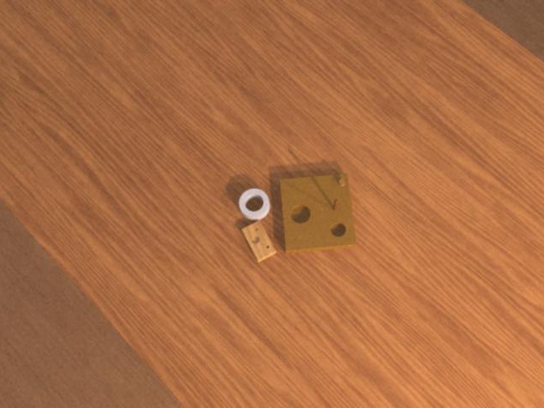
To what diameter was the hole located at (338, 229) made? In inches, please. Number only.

1.0

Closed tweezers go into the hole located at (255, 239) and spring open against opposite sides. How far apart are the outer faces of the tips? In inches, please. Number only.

0.5

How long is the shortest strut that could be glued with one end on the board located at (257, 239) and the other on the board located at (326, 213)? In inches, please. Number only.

0.6

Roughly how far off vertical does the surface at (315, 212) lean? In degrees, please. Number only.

90

